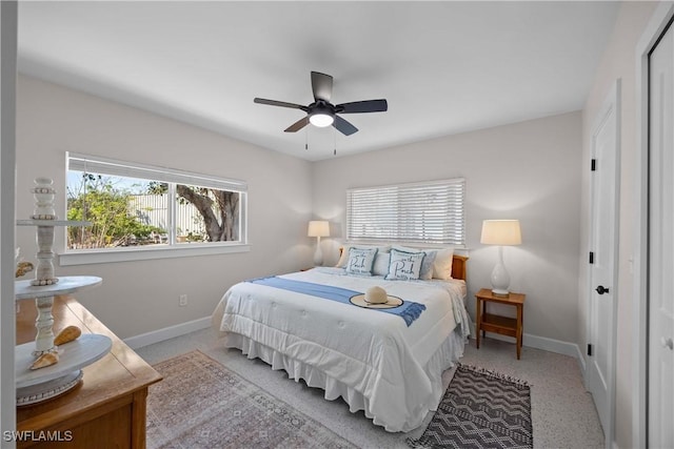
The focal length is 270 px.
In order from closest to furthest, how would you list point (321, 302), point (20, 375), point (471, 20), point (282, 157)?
point (20, 375) < point (471, 20) < point (321, 302) < point (282, 157)

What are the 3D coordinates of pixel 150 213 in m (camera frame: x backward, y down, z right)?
(-3.21, -0.12, -2.18)

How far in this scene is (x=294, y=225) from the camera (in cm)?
479

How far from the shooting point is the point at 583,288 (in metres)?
2.55

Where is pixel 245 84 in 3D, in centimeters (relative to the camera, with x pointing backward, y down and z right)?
(-241, -123, -80)

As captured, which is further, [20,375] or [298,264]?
[298,264]

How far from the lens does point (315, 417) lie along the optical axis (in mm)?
1929

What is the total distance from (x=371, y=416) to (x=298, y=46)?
2574 mm

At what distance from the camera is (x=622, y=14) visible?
1.54 m

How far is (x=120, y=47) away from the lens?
195 centimetres

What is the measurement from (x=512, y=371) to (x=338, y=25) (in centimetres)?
319

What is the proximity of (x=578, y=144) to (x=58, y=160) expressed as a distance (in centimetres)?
505

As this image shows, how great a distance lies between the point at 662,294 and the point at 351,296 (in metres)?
1.86

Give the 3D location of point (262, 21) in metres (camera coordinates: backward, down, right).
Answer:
(-1.70, -1.26, -0.46)

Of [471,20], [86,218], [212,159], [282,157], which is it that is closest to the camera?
[471,20]

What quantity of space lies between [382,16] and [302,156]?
3252 mm

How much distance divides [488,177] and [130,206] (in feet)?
13.8

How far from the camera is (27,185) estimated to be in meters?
2.33

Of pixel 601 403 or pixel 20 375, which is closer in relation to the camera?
pixel 20 375

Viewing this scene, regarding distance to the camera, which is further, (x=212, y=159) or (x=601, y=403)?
(x=212, y=159)

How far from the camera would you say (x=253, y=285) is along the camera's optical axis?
2795 millimetres

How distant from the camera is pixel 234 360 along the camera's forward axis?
2.71m

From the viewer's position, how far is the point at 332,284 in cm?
294
